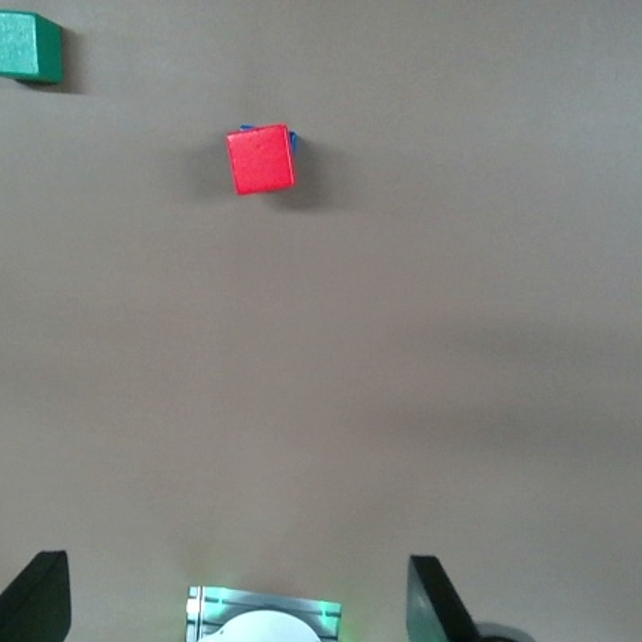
### Would the left arm have the shorter reach to the green block at (x=20, y=40), if arms stood at the photo's left and right edges?
A: yes
B: no
A

### Which way would a fan aimed from the red block at (x=261, y=152) at the green block at (x=20, y=40) push the air, right or left as seen by the camera?
A: left
B: right
A

